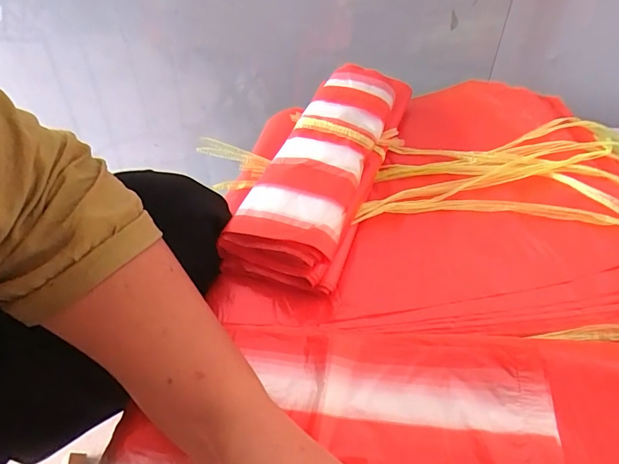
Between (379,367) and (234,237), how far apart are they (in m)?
0.166

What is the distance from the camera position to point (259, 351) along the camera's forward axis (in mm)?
320

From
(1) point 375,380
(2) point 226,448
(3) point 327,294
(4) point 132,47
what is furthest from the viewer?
(4) point 132,47

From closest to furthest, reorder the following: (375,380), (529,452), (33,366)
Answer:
(529,452) → (375,380) → (33,366)

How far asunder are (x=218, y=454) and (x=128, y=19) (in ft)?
2.561

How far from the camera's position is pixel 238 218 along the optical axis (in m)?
0.380

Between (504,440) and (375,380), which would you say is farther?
(375,380)

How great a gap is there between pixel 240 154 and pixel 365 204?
179 mm

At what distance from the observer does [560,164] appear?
453 millimetres

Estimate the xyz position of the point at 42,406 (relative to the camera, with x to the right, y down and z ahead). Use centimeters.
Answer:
(-27.3, 17.9, 41.9)

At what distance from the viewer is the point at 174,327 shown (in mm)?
257

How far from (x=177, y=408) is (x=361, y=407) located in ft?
0.416

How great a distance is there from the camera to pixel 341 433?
0.912 feet

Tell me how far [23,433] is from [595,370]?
0.520m

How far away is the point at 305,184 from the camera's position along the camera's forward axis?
406mm

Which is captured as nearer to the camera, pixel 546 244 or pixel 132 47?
pixel 546 244

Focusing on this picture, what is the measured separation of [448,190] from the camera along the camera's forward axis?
0.464 meters

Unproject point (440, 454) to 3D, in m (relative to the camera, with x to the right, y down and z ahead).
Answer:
(0.086, 0.146, 0.268)

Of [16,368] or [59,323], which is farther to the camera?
[16,368]

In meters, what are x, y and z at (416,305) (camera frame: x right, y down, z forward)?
(0.095, 0.066, 0.365)

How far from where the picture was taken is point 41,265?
263 mm

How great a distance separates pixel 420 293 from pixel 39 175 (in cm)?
31.1

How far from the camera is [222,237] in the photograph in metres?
0.375
